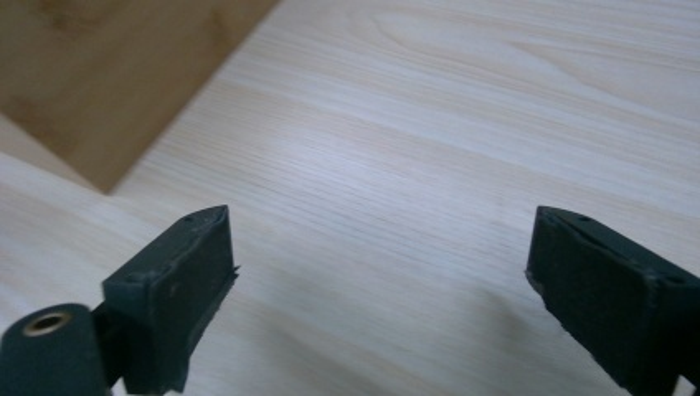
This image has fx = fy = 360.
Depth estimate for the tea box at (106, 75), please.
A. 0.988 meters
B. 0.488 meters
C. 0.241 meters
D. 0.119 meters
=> D
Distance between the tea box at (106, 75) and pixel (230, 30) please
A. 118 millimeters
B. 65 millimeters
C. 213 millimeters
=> B
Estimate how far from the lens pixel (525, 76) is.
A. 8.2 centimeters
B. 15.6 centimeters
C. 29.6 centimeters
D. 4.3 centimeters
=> B
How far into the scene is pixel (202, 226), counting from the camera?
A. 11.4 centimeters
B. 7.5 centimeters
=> B
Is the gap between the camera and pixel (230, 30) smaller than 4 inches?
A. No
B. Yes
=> A
